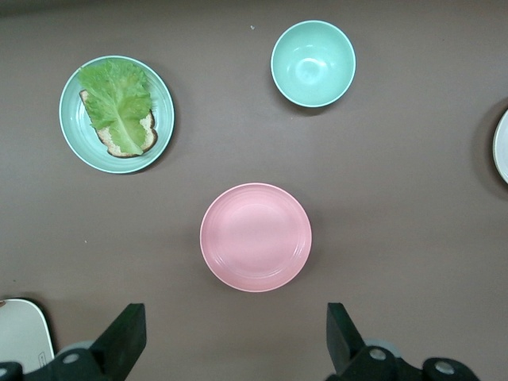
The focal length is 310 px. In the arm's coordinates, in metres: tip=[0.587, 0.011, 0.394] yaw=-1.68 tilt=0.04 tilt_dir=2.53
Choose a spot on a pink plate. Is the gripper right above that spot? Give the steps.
Pink plate: pixel (256, 234)
Spot straight below the gripper: (255, 200)
Offset right in the picture ≈ 0.001 m
Offset up in the picture ≈ -0.062 m
Picture right, in the arm's axes = (cos(yaw), sin(yaw)) = (cos(-1.68), sin(-1.68)) = (-0.109, -0.994)
Picture up, in the arm's axes = (-sin(yaw), cos(yaw)) = (0.994, -0.109)
Move = offset right × picture right + offset up × picture up = 0.001 × (-0.109, -0.994) + (-0.062) × (0.994, -0.109) = (-0.062, 0.006) m
Target = tip + move = (0.587, 0.011) + (-0.062, 0.006) = (0.525, 0.017) m
Length of the move = √((-0.062)² + 0.006²) = 0.062 m
Lined up (within 0.02 m)? 0.062 ≥ 0.02, so no
